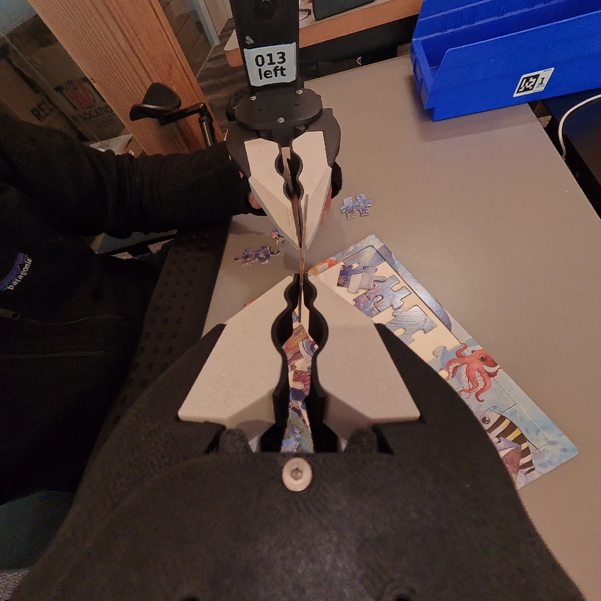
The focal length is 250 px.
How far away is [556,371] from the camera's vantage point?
24.1cm

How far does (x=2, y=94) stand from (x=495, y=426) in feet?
10.982

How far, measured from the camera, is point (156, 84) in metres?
0.579

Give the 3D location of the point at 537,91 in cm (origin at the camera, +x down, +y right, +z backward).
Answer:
(-32.9, 37.4, -39.8)

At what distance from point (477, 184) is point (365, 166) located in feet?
0.568

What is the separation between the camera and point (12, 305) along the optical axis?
0.255 metres

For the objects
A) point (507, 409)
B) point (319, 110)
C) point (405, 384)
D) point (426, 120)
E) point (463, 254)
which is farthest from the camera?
point (426, 120)

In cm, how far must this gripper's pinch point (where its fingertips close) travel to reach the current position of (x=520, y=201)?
36.3

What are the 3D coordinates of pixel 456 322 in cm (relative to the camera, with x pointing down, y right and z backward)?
(2.5, 17.5, -28.3)

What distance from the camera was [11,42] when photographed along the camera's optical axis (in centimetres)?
177.6

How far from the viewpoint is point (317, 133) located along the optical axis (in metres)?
0.197

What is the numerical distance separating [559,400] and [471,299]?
0.384 feet

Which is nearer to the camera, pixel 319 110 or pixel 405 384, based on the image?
pixel 405 384

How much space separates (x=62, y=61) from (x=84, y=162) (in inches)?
107.99

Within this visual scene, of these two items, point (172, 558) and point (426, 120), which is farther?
point (426, 120)

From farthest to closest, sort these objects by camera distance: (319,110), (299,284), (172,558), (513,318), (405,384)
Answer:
(513,318) > (319,110) > (299,284) > (405,384) > (172,558)

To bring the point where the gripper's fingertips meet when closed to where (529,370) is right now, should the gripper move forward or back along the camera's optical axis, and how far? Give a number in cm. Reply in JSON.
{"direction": "forward", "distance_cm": 9.4}

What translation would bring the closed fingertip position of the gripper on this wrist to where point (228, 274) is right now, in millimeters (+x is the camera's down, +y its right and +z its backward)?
(-25, -114, -245)

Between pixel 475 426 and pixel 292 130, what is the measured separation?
0.225m

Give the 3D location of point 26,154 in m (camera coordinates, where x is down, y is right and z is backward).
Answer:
(-0.166, -0.312, -0.287)

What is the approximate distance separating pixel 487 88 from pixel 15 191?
652 mm

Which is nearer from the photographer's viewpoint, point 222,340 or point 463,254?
point 222,340

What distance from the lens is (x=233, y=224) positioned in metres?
0.450

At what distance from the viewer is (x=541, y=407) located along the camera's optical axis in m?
0.231

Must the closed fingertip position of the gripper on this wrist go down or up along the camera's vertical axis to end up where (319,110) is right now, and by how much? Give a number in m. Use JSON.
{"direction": "up", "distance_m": 0.137}

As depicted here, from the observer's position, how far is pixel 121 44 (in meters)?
0.530

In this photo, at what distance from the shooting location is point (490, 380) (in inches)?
9.83
